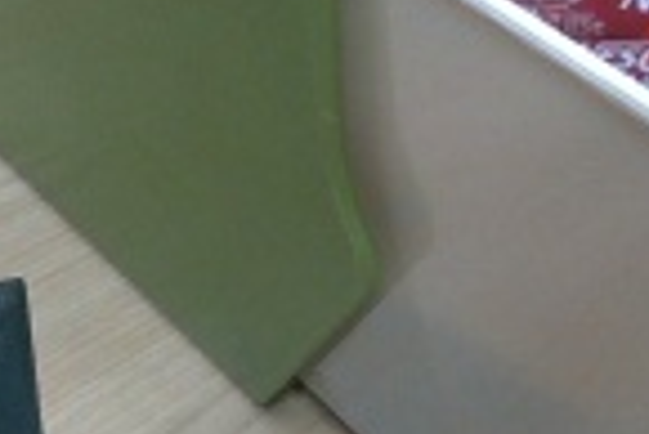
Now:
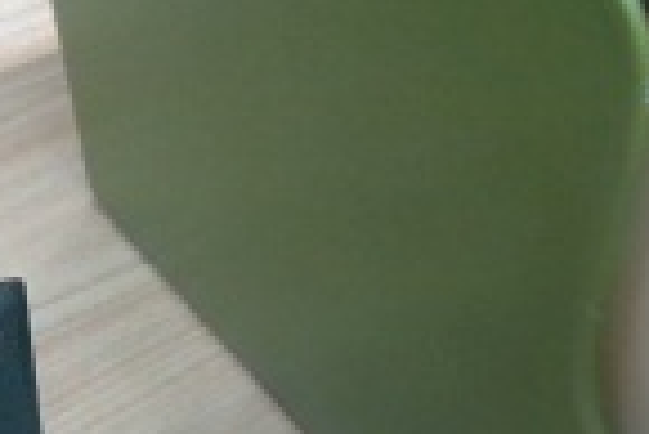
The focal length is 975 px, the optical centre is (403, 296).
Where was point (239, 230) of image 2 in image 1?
[77, 119]
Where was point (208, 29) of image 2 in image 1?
out of view
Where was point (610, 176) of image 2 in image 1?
out of view
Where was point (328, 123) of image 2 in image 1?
out of view
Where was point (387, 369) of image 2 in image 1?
[206, 226]
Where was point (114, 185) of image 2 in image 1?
out of view
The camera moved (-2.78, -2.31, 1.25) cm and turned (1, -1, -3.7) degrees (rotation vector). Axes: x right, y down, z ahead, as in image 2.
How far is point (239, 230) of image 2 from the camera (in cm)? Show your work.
Same point in image 1: (77, 119)
Lens distortion: small
With the camera's turn undone = (77, 119) rotated by (-1, 1, 3.7) degrees = (108, 118)
Parallax in x = 108 - 239 = -131 px
Pixels from centre = 108 - 403 = -295 px
Depth = (focal length * move right - pixels from centre * move ahead) / parallax = (975 * (-2.78) - (-295) * 1.25) / (-131) = (-2710.5 - (-368.75)) / (-131) = -2341.75 / (-131) = 17.9 cm
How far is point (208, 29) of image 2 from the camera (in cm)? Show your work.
Same point in image 1: out of view, so can't triangulate
Estimated depth ~ 15.2 cm
